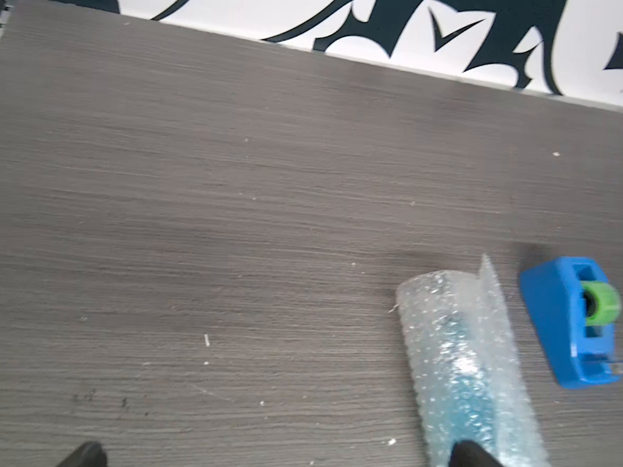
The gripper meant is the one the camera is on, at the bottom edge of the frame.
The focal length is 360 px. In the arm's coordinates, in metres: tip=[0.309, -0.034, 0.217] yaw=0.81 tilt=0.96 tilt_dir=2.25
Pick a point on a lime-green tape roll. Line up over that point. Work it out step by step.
Lime-green tape roll: at (604, 298)
Going straight down, the gripper lands at: (221, 461)
Offset right in the image ≈ 0.347 m
Offset up in the image ≈ 0.129 m
Image right, in the arm's axes = (cos(yaw), sin(yaw)) = (cos(0.81), sin(0.81)) = (0.689, 0.724)
Image up, in the arm's axes = (-sin(yaw), cos(yaw)) = (-0.724, 0.689)
Move = offset right * image right + offset up * image up = 0.347 * (0.689, 0.724) + 0.129 * (-0.724, 0.689) = (0.146, 0.340) m
New position = tip + move = (0.309, -0.034) + (0.146, 0.340) = (0.455, 0.306) m
Length of the move = sqrt(0.146^2 + 0.340^2) = 0.370 m
Lined up before moving (within 0.02 m)? 0.370 >= 0.02, so no
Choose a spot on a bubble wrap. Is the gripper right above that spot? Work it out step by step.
Bubble wrap: at (459, 338)
Going straight down, the gripper lands at: (221, 461)
Offset right in the image ≈ 0.172 m
Offset up in the image ≈ 0.080 m
Image right, in the arm's axes = (cos(yaw), sin(yaw)) = (cos(0.81), sin(0.81)) = (0.689, 0.724)
Image up, in the arm's axes = (-sin(yaw), cos(yaw)) = (-0.724, 0.689)
Move = offset right * image right + offset up * image up = 0.172 * (0.689, 0.724) + 0.080 * (-0.724, 0.689) = (0.061, 0.180) m
New position = tip + move = (0.309, -0.034) + (0.061, 0.180) = (0.370, 0.146) m
Length of the move = sqrt(0.061^2 + 0.180^2) = 0.190 m
Lined up (within 0.02 m)? 0.190 >= 0.02, so no
